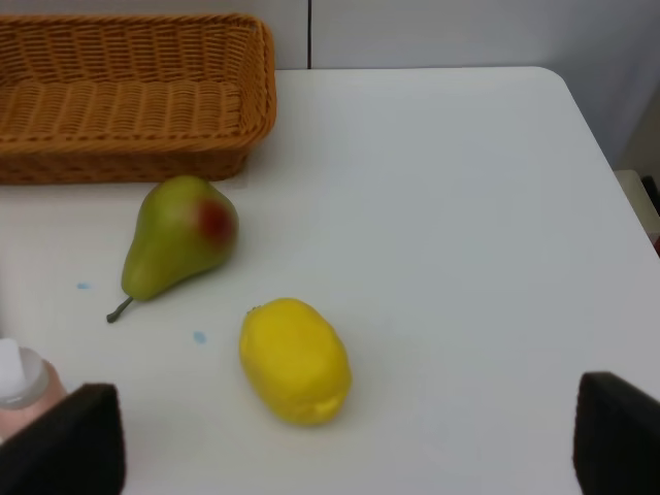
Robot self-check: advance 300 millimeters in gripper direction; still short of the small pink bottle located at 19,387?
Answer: no
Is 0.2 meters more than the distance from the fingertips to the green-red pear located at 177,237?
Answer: no
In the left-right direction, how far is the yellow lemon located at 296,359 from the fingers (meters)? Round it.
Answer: left by 0.02
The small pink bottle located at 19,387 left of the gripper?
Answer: yes
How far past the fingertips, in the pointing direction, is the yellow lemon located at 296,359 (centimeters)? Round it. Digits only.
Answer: 21
